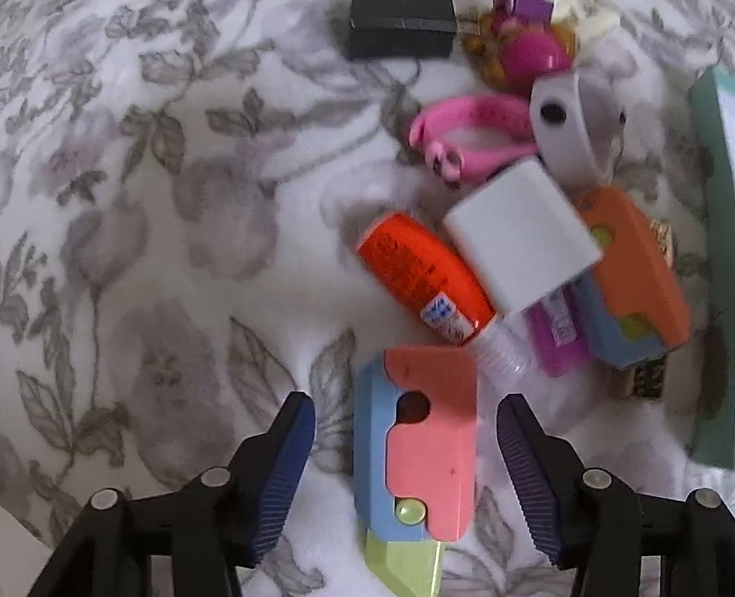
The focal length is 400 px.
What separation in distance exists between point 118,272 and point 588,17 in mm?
267

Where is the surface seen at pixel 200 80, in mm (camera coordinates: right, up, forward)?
(-92, 115, 177)

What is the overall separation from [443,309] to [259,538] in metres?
0.090

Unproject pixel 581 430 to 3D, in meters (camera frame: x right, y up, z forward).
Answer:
(0.086, -0.054, 0.139)

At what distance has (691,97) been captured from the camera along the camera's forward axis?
165 mm

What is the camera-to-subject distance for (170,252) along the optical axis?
0.159m

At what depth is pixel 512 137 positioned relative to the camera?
0.164 m

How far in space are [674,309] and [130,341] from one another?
0.707 ft

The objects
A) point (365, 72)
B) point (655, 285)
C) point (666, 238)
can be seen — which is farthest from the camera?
point (365, 72)

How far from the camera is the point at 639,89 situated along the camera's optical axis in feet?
0.555

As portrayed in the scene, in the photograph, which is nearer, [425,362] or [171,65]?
[425,362]

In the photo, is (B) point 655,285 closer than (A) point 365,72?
Yes

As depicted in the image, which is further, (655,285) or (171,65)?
(171,65)

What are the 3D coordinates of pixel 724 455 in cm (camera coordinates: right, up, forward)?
(14.9, -6.8, 10.8)

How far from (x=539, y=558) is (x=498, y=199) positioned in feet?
0.471

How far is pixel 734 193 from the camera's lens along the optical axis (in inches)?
4.99

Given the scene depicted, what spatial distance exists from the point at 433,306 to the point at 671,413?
0.411 ft

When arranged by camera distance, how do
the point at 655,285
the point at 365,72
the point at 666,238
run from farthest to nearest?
the point at 365,72 > the point at 666,238 > the point at 655,285

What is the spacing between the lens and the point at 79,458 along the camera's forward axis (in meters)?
0.143

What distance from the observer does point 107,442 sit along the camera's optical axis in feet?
0.473

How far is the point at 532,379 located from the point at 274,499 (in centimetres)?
10.8

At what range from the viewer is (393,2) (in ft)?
0.495

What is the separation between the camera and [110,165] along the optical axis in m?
0.170
